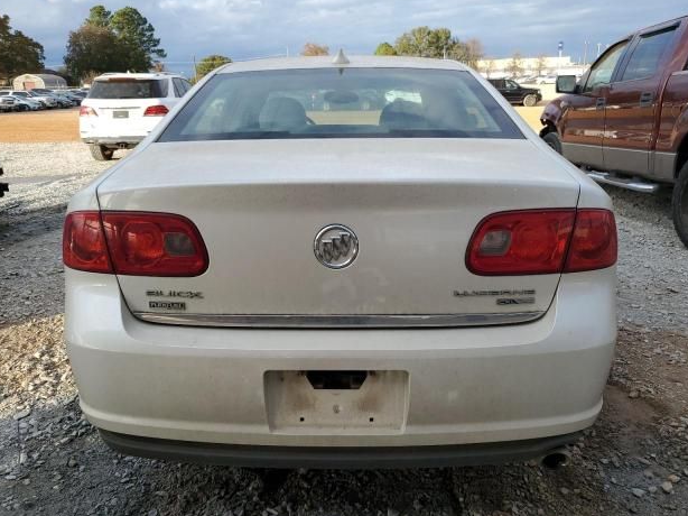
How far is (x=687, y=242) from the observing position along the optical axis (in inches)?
216

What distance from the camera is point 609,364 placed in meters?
1.95

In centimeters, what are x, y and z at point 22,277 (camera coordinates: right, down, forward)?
(-261, 16, 506)

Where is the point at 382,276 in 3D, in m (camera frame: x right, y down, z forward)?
(0.11, 0.05, 1.81)

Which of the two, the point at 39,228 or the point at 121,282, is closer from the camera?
the point at 121,282

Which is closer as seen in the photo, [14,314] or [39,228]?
[14,314]

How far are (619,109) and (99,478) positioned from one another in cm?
624

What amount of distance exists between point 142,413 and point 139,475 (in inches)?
30.6

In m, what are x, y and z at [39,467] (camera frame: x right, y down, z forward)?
(-1.25, 0.86, 2.56)

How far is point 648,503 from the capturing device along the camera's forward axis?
2327 mm

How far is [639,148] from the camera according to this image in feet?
20.7

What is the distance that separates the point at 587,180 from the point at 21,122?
114 feet

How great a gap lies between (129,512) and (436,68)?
2403 millimetres

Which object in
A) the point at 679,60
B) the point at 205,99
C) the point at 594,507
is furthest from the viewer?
the point at 679,60

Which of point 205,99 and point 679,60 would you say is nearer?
point 205,99

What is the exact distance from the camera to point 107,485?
2.45 meters

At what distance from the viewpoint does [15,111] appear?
5144 cm

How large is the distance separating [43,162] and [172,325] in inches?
511

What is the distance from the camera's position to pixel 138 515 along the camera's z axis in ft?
7.47

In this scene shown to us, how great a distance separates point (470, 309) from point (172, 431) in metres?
0.98

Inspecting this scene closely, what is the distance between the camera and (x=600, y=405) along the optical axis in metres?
2.00

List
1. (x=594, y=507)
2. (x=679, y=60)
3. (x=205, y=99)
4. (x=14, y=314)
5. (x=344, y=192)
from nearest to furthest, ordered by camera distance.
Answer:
(x=344, y=192) → (x=594, y=507) → (x=205, y=99) → (x=14, y=314) → (x=679, y=60)

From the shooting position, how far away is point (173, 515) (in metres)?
2.28
